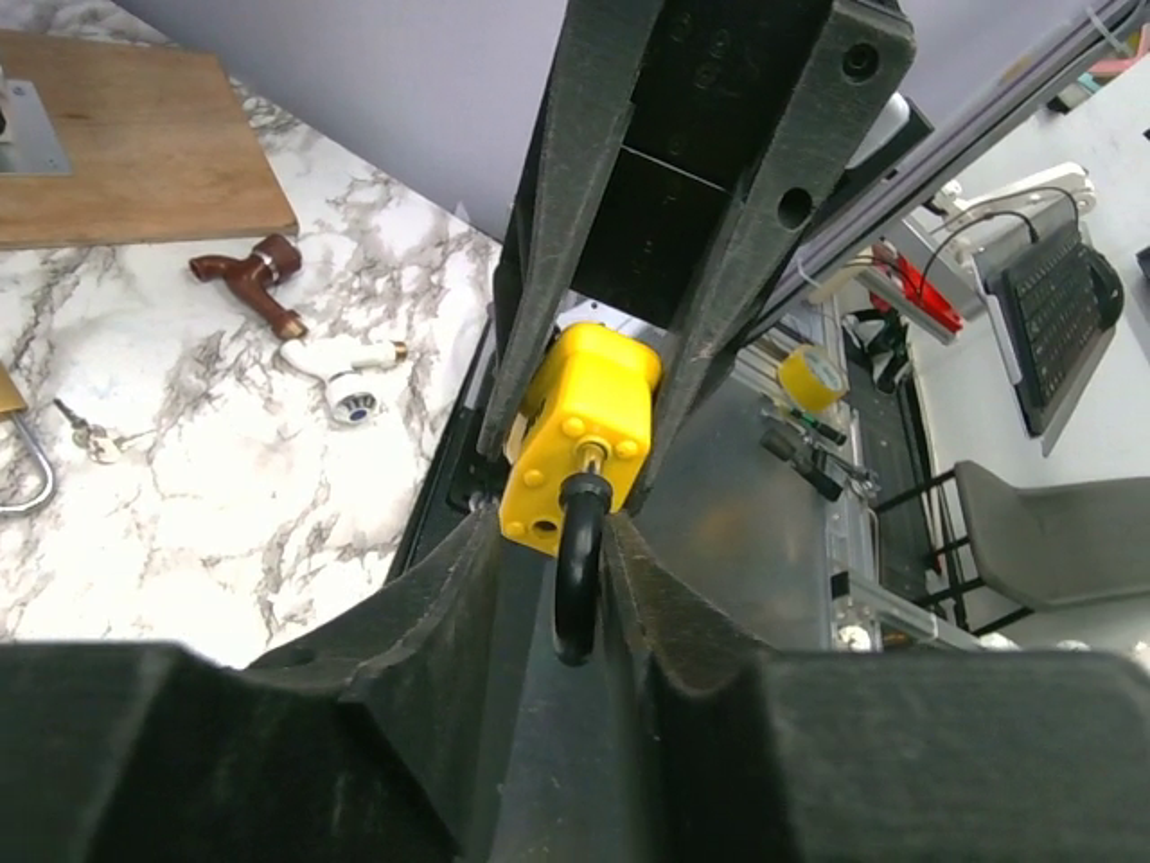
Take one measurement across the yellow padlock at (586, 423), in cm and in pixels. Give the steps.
True span ≈ 5.5 cm
Endpoints: (535, 547), (623, 337)
Span in pixels = √((623 − 535)² + (547 − 337)²) = 228 px
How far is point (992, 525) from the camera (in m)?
1.990
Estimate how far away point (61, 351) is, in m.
0.518
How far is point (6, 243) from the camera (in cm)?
52.6
